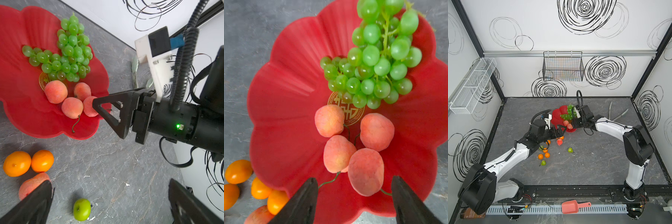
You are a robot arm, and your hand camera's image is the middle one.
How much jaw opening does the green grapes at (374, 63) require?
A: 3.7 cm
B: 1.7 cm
B
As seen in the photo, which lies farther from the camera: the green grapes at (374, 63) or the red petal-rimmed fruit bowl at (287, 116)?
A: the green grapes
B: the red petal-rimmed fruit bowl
B
